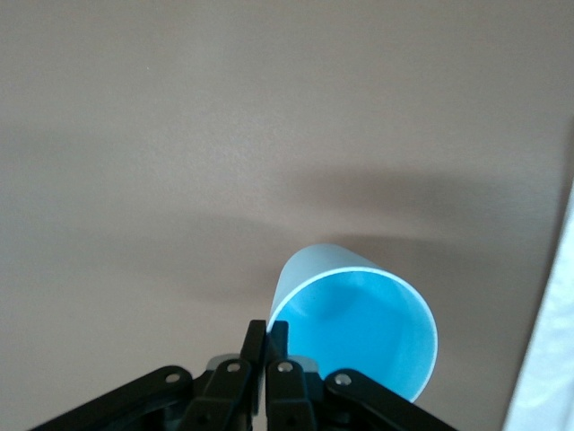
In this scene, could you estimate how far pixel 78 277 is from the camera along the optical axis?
0.31m

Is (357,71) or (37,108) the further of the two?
(37,108)

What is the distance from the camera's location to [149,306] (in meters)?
0.30

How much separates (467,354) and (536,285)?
0.08m

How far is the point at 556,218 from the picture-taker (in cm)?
26.1

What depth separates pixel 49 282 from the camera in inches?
12.32

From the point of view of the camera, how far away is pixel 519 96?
25.4 centimetres

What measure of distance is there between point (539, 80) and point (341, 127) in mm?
146

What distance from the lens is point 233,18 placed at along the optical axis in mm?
270

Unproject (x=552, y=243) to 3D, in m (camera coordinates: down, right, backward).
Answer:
(0.019, 0.201, -0.264)

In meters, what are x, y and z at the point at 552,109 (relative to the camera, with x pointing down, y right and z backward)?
(-0.081, 0.193, -0.253)

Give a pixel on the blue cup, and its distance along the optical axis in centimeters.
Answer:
[353, 318], 23.6 centimeters

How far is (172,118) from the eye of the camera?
0.28 meters

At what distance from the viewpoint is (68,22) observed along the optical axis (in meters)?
0.28

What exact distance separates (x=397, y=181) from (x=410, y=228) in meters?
0.04

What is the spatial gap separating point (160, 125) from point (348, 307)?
20.7cm

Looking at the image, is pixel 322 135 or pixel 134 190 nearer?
pixel 322 135

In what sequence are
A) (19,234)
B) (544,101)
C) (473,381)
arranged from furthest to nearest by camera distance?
1. (19,234)
2. (473,381)
3. (544,101)
